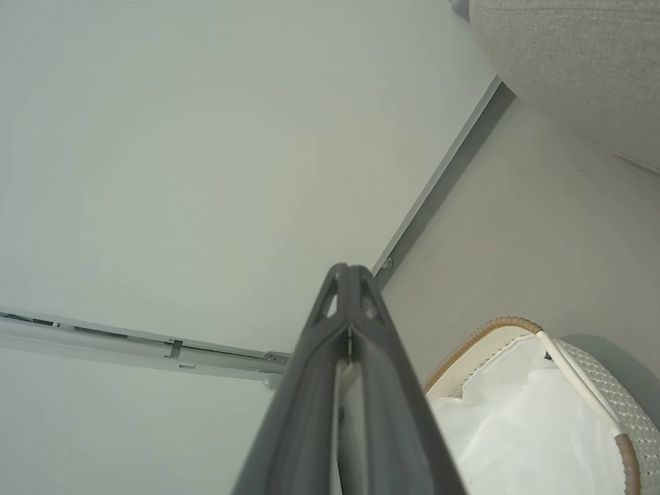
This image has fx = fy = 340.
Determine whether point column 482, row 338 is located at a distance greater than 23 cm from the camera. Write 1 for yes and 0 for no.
1
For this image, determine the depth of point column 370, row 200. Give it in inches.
32.5 in from the camera.
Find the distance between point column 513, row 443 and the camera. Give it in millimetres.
453 mm.
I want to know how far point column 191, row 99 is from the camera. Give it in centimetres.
That's 66.4 cm.
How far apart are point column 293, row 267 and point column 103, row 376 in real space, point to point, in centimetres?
Estimated: 52.6 cm.
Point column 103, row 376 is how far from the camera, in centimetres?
Roughly 78.1 cm from the viewpoint.
